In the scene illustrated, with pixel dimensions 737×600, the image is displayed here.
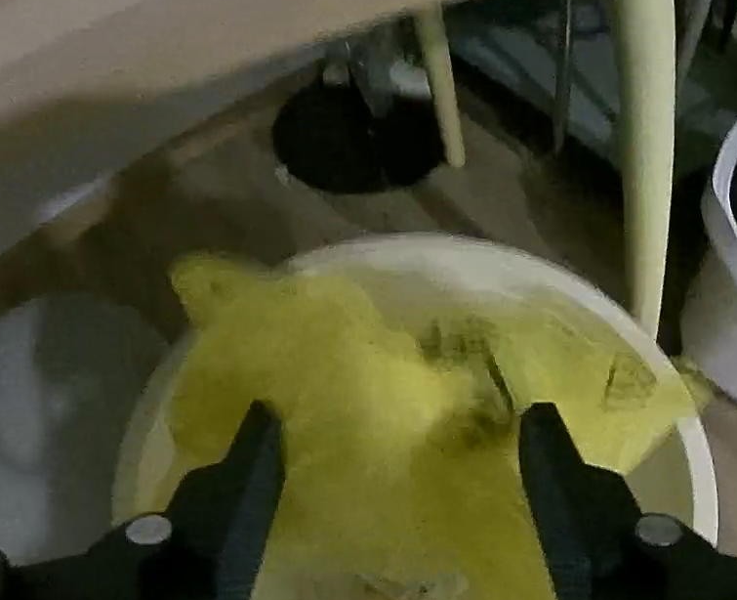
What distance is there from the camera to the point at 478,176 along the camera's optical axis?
1.111 metres

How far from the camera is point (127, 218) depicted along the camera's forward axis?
1.125 meters

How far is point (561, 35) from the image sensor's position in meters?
0.909

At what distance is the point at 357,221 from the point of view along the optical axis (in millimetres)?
1077

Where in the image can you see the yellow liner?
(352,367)

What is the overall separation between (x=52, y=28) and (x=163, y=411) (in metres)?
0.154

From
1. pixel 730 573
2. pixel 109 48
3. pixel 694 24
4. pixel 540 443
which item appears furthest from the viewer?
pixel 694 24

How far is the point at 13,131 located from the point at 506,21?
1.225 meters

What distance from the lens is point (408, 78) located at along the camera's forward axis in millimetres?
1113

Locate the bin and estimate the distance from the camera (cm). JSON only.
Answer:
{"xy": [704, 485], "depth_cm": 19.7}

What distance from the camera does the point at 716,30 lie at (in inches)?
46.43

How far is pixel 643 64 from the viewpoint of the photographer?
0.369 metres

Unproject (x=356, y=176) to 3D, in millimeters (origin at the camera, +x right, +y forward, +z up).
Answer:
(-23, 1099, 229)

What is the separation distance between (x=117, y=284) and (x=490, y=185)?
28.49 inches

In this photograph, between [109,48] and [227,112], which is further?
[227,112]

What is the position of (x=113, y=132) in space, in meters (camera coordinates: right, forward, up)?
(-0.532, 1.126, 0.337)

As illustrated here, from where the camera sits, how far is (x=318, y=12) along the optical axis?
165 mm

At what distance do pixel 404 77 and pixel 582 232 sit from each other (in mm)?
453

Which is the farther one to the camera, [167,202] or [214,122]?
[214,122]
